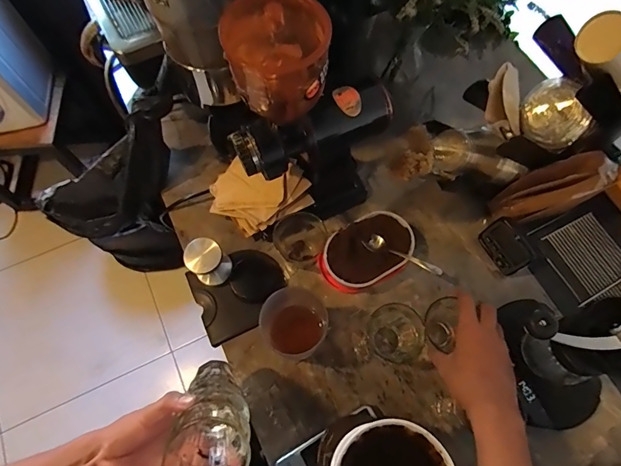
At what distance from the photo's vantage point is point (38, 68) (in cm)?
129.1

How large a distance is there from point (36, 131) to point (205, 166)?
974 mm

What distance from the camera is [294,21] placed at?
403mm

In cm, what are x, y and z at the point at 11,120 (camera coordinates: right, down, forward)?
(-95.0, -35.7, 128.1)

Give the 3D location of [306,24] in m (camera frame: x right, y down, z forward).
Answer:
(-0.004, -0.215, 0.402)

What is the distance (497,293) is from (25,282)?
5.611 feet

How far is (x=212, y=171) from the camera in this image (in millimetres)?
714

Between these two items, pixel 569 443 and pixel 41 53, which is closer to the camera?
pixel 569 443

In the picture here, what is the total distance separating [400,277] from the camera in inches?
25.06

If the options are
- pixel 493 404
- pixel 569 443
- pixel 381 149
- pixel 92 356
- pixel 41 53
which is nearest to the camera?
pixel 493 404

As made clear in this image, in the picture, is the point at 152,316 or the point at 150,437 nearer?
the point at 150,437

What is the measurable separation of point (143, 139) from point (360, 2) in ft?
1.292

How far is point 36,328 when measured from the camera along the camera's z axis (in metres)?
1.508

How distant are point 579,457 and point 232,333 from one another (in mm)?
518

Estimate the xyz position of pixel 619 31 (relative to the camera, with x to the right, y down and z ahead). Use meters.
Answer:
(0.322, -0.210, 0.395)

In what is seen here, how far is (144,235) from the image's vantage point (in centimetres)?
136.5

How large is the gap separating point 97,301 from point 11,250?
15.93 inches

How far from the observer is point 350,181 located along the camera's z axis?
682 mm

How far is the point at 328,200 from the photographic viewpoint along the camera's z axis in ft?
2.140

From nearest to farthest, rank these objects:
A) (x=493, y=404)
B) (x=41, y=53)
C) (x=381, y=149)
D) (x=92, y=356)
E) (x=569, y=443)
1. (x=493, y=404)
2. (x=569, y=443)
3. (x=381, y=149)
4. (x=41, y=53)
5. (x=92, y=356)

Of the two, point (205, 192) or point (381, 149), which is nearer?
point (205, 192)

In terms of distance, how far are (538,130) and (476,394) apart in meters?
0.390

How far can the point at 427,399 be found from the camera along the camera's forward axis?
0.558 meters
